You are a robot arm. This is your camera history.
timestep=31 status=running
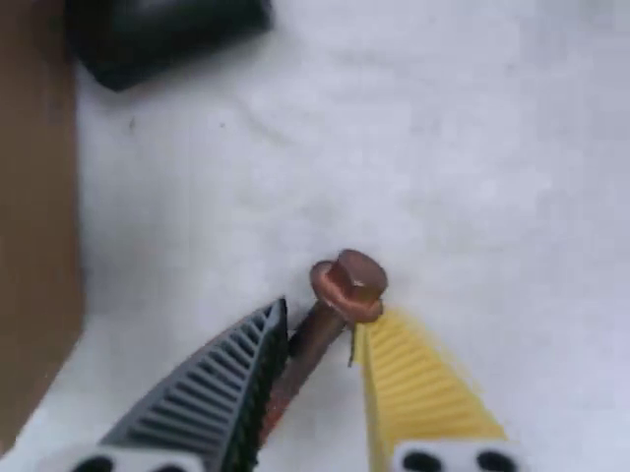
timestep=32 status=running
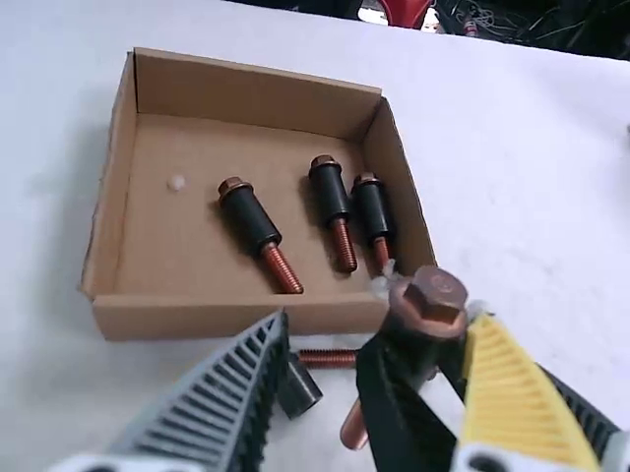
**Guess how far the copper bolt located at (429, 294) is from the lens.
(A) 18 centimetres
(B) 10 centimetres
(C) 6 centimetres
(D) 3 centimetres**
B

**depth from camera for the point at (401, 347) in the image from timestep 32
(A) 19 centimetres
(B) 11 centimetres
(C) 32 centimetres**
B

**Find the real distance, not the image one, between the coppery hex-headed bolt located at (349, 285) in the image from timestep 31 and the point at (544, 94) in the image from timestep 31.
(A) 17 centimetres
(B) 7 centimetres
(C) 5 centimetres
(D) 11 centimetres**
B

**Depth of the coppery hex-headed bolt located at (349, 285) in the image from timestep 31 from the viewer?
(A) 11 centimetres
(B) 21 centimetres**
A

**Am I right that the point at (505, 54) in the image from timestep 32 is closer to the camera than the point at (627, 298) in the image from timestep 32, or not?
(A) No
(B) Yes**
A

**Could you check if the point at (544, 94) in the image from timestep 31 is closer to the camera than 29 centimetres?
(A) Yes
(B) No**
A

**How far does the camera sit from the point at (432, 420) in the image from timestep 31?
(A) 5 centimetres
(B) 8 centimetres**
B

